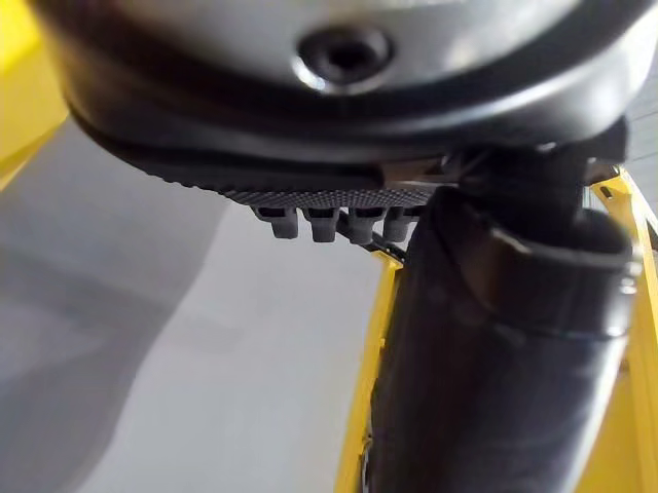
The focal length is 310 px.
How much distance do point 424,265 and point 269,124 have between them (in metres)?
0.04

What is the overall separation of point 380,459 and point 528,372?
0.04m

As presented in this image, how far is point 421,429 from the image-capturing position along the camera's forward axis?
6.0cm

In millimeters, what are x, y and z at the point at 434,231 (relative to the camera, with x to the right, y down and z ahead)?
(18, -6, 60)

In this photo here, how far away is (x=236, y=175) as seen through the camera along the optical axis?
0.06 m

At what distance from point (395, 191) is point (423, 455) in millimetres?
54

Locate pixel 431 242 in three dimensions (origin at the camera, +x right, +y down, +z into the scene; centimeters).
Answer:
(1.8, -0.4, 6.1)

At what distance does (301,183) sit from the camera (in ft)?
0.20

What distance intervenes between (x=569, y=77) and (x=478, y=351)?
4.5 centimetres

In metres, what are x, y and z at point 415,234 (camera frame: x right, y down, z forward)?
(0.016, -0.006, 0.066)

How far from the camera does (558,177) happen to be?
0.160 ft

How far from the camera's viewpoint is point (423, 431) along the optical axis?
60 millimetres

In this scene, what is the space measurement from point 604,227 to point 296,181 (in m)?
0.05

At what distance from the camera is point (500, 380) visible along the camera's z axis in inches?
2.03

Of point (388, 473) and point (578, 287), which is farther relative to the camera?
point (388, 473)

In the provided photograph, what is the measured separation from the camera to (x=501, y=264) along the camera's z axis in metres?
0.05

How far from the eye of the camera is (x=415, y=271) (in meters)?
0.06

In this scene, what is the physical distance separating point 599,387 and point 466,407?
0.074ft

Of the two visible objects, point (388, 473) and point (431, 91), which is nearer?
point (431, 91)

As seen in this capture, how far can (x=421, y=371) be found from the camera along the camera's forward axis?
0.06m

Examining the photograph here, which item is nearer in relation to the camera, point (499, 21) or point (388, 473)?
point (499, 21)
